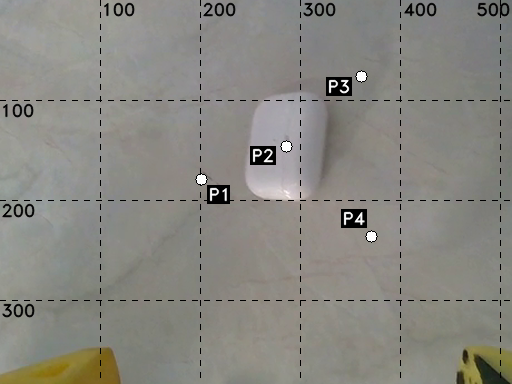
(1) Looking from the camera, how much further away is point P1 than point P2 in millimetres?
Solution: 57
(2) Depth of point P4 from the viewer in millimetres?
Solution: 218
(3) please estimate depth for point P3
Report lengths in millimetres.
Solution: 238
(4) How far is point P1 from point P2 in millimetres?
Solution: 78
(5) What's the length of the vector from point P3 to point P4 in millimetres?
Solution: 88
